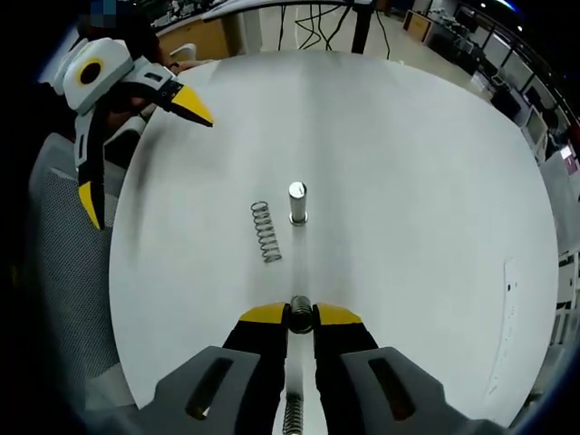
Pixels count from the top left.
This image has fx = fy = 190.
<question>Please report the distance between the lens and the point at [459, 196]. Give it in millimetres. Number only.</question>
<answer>183</answer>
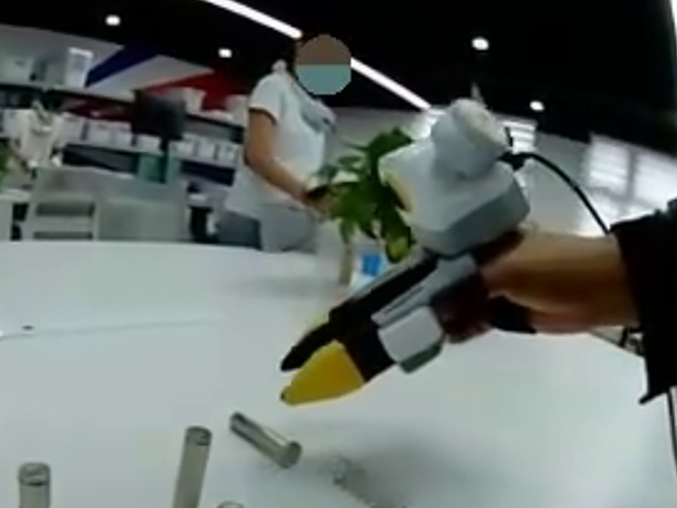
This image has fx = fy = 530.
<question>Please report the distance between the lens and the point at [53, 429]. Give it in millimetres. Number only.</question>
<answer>276</answer>
